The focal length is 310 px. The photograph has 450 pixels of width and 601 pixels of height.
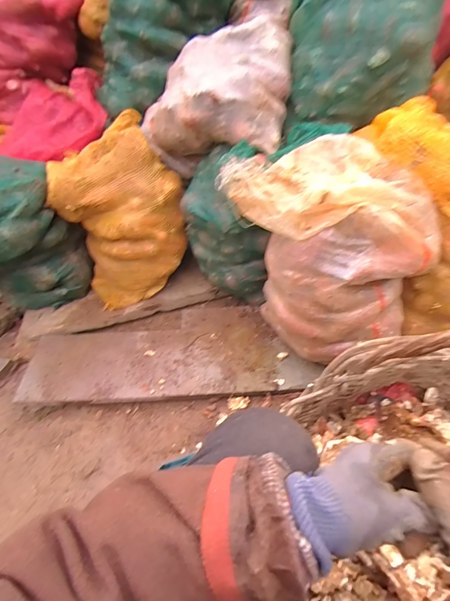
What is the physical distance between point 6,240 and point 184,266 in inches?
19.42

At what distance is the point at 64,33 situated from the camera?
1143 mm

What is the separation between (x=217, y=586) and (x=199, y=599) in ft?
0.075

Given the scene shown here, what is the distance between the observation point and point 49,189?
0.785m

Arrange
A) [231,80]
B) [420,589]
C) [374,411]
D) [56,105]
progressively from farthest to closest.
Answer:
[56,105] > [231,80] > [374,411] > [420,589]

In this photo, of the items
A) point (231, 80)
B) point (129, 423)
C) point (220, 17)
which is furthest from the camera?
point (220, 17)

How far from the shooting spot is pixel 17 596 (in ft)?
0.668

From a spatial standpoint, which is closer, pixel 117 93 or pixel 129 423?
pixel 129 423

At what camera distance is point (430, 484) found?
0.810 ft

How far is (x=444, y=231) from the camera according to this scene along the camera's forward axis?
653 millimetres

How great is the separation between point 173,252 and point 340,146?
0.489m

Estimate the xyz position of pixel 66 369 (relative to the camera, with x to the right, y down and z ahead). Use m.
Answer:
(-0.431, 0.187, 0.835)

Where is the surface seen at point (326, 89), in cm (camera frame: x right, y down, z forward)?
(23.9, -49.3, 72.0)

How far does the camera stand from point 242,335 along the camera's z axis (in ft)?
2.927

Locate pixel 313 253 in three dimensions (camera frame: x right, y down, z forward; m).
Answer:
(0.170, -0.091, 0.590)

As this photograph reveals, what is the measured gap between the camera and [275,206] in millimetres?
574

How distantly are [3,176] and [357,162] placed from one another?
2.791 feet

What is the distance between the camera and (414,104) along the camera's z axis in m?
0.695

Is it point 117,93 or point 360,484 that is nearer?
point 360,484

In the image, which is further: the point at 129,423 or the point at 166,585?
the point at 129,423

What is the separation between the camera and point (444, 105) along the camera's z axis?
0.871m

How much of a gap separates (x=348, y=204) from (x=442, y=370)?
36.4 centimetres

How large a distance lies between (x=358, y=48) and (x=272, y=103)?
21.8 cm
